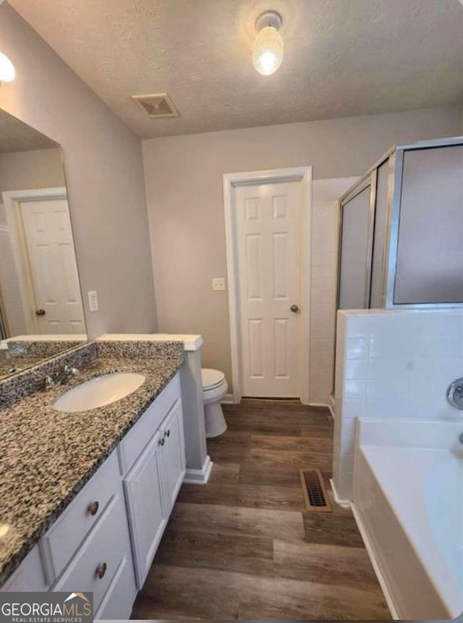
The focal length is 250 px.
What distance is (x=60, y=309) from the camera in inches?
52.0

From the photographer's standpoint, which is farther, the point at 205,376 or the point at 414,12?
the point at 205,376

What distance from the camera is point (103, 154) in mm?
1689

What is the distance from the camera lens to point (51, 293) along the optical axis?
4.16 feet

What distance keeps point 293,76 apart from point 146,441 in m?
2.14

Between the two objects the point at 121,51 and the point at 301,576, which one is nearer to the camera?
the point at 301,576

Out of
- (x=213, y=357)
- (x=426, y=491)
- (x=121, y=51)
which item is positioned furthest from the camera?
(x=213, y=357)

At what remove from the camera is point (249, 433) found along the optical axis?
80.6 inches

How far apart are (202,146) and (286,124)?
717 millimetres

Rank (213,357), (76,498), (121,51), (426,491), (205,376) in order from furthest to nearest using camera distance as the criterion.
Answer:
1. (213,357)
2. (205,376)
3. (121,51)
4. (426,491)
5. (76,498)

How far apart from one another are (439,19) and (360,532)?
252 cm

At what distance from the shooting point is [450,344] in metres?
1.21

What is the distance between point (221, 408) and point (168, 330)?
900mm

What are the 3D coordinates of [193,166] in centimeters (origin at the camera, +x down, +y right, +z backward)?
(-127, -33, -220)

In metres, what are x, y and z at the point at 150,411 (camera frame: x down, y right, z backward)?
(0.42, -0.34, -1.07)

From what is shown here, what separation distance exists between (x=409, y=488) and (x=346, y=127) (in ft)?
7.89

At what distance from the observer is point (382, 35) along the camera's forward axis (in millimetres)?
1271

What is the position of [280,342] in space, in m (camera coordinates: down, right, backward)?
(0.30, 0.47, -2.44)

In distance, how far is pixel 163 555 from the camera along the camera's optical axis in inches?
47.2

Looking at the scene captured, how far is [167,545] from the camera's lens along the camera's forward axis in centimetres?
124

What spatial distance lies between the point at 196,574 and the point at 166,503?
304 mm

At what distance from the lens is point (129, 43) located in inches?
50.1
